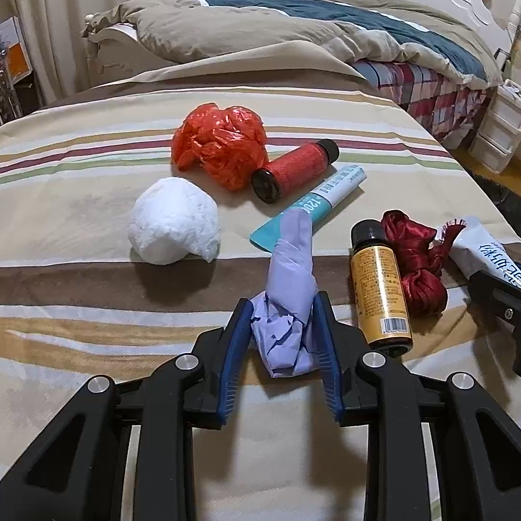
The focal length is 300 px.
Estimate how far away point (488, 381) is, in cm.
11.3
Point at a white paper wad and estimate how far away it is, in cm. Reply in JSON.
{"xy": [174, 229], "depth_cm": 12.4}
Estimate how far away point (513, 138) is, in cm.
131.9
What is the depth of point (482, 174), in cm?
146.2
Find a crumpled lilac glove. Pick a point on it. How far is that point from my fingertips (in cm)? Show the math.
Where the fingertips would meet: at (279, 309), depth ≈ 13.1 cm
Crumpled lilac glove: at (287, 294), depth ≈ 11.6 cm
Forward = object depth - fingertip depth = 11.6 - 13.1 = -1.5 cm
Right of the fingertips ≈ 0.3 cm
Down from the fingertips ≈ -1.0 cm
Straight-line distance = sqrt(forward^2 + right^2 + down^2) = sqrt((-1.5)^2 + 0.3^2 + (-1.0)^2) = 1.8 cm
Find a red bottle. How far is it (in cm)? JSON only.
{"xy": [294, 171], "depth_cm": 18.1}
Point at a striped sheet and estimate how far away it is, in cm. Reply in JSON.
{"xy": [36, 178], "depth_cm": 18.4}
